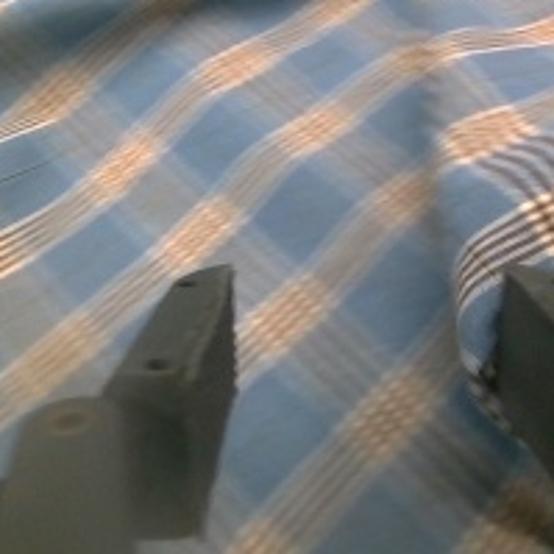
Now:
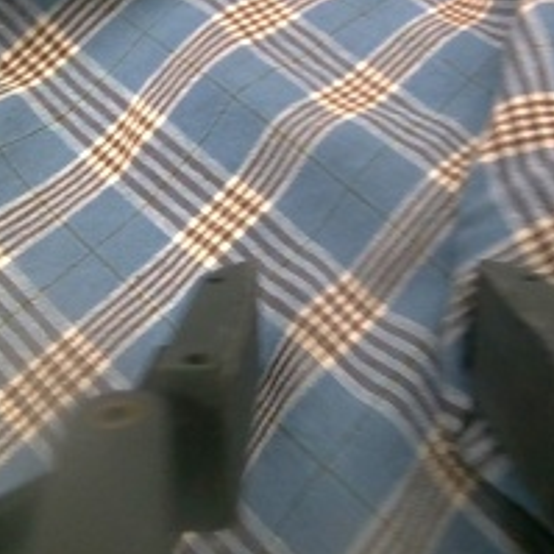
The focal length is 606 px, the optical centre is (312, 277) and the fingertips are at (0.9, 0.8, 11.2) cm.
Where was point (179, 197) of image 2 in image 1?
[171, 212]
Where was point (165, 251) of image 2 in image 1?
[158, 256]
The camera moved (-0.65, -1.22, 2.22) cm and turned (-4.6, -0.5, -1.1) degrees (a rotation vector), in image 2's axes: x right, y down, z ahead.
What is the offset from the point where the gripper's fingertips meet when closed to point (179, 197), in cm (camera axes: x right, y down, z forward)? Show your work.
Same point in image 1: (171, 212)
Lens distortion: small
Without the rotation = (171, 212) rotated by (4.6, 0.5, 1.1) degrees = (177, 160)
Disparity in y = 160 − 197 = -37 px
Pixels from centre = 160 − 277 = -117 px
Depth = (focal length × move down − pixels from centre × move ahead) / disparity = (606 × (-1.22) − (-117) × 2.22) / (-37) = (-739.32 − (-259.74)) / (-37) = -479.58 / (-37) = 13.0 cm
Right of the camera = (x − centre x) × depth / focal length = (179 − 312) × 13.0 / 606 = -2.9 cm
Down from the camera = (y − centre y) × depth / focal length = (197 − 277) × 13.0 / 606 = -1.7 cm
From the fingertips = (right, down, depth) − fingertips = (-2.9, -1.7, 13.0) − (0.9, 0.8, 11.2) = (-3.8, -2.5, 1.8) cm
Between the fingers? no
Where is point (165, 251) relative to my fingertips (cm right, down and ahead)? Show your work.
Same point in image 1: (158, 256)
Lens distortion: small
Without the rotation = (158, 256) rotated by (4.6, 0.5, 1.1) degrees = (164, 204)
Disparity in y = 204 − 251 = -47 px
Pixels from centre = 204 − 277 = -73 px
Depth = (focal length × move down − pixels from centre × move ahead) / disparity = (606 × (-1.22) − (-73) × 2.22) / (-47) = (-739.32 − (-162.06)) / (-47) = -577.26 / (-47) = 12.3 cm
Right of the camera = (x − centre x) × depth / focal length = (165 − 312) × 12.3 / 606 = -3.0 cm
Down from the camera = (y − centre y) × depth / focal length = (251 − 277) × 12.3 / 606 = -0.5 cm
From the fingertips = (right, down, depth) − fingertips = (-3.0, -0.5, 12.3) − (0.9, 0.8, 11.2) = (-3.9, -1.3, 1.1) cm
Between the fingers? maybe
